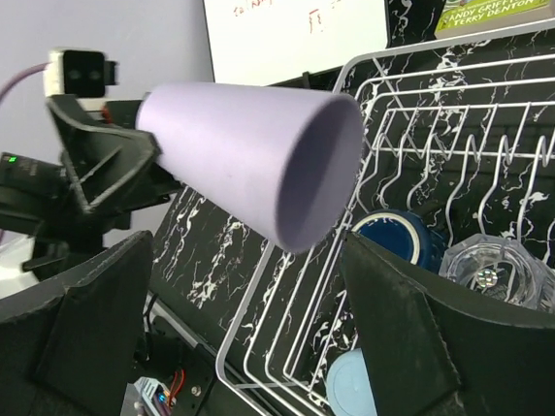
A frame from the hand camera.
### Exercise: find the lateral displacement from the fingertips to the light blue cup at column 348, row 391. Use cm. Just the number. Use signs: + is right.
+7.6

### State the distance between the gripper fingertips and the rack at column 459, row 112. Use cm. Just the number.
42.6

